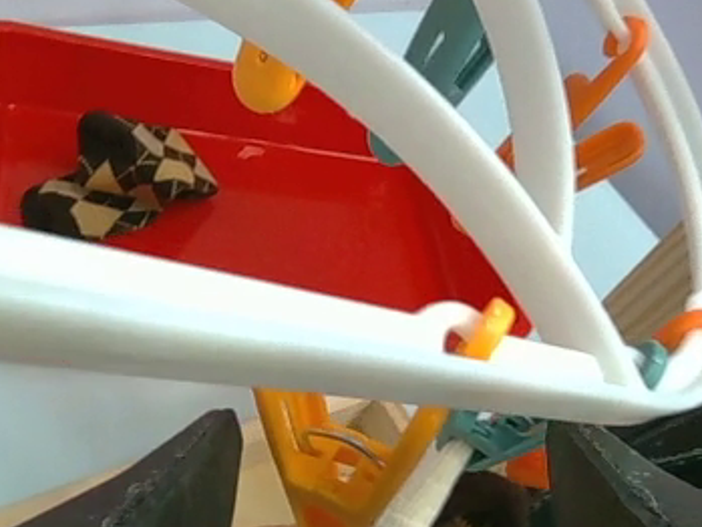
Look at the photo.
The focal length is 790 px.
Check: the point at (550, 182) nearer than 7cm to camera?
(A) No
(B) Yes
A
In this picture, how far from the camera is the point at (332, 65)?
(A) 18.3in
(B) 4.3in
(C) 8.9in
B
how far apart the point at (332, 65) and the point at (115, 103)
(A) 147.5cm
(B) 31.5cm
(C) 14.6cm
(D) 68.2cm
D
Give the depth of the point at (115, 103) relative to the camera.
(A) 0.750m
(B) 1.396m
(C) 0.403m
A
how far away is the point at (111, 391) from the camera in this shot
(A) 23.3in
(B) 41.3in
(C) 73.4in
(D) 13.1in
A
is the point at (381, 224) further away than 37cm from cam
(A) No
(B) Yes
B
